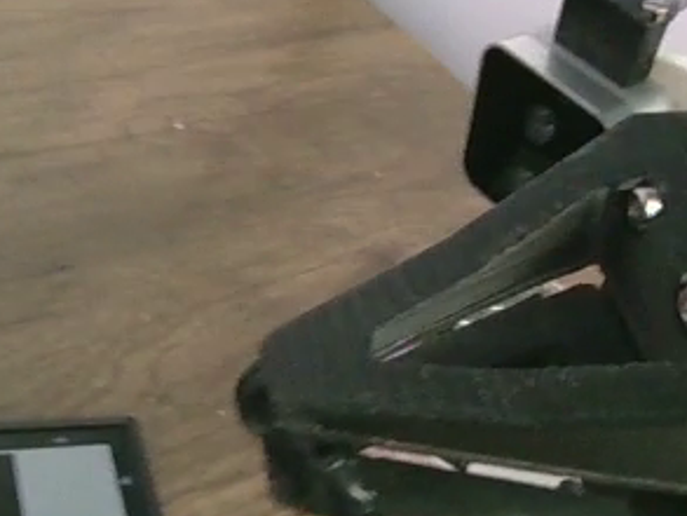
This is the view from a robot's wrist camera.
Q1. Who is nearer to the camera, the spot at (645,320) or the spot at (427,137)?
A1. The spot at (645,320)

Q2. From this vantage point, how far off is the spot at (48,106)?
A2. Approximately 51.8 cm

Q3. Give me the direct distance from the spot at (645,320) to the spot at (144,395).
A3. Approximately 29.5 cm

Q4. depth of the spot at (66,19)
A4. Approximately 58.8 cm

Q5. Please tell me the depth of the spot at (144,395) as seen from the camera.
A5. Approximately 39.8 cm

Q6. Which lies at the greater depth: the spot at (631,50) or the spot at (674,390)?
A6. The spot at (631,50)

